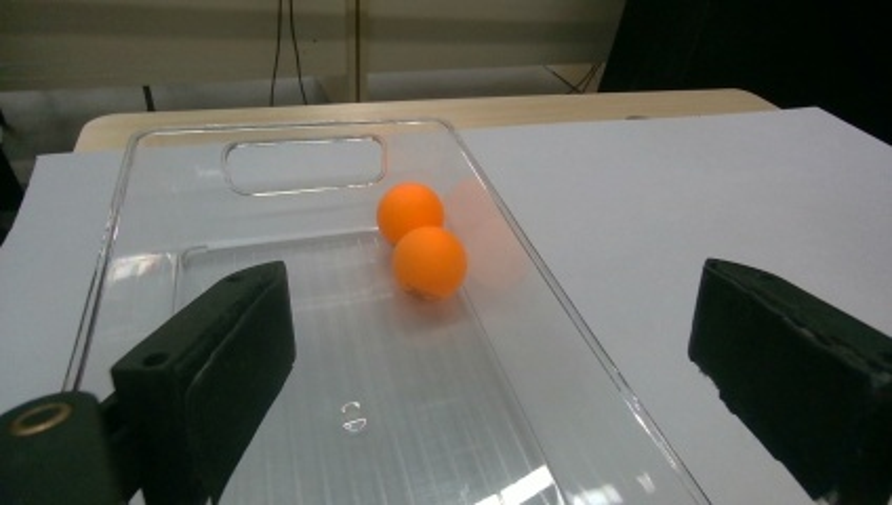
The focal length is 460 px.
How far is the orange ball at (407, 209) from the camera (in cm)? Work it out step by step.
Physical span ~ 3.6 cm
Opposite edges: (378, 221), (437, 198)
Span in pixels = sqrt((437 - 378)**2 + (221 - 198)**2) = 63 px
Depth = focal length * physical span / span in pixels = 460 * 3.6 / 63 = 26.3 cm
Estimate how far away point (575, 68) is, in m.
1.739
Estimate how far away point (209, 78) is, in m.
1.315
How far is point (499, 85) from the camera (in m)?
1.691
